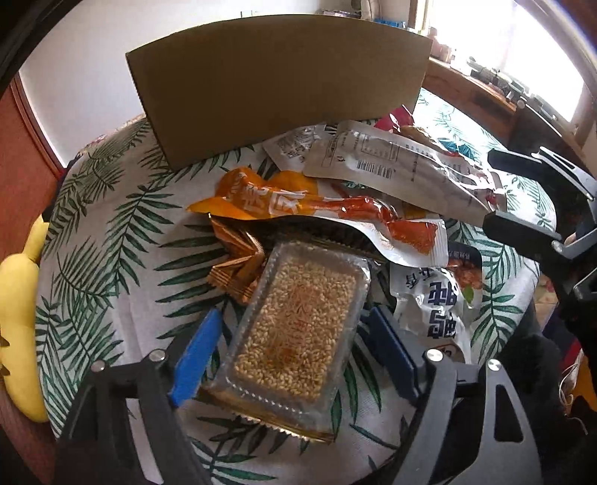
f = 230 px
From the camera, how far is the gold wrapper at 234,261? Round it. About 0.12 m.
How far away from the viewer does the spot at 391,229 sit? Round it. About 0.13 m.
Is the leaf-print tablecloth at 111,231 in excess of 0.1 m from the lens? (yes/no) Yes.
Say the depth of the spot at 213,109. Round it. About 0.15 m.
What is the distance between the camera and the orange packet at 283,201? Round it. About 0.13 m.
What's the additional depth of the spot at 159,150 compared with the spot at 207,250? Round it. About 0.06 m.
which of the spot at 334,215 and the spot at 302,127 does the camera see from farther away The spot at 302,127.
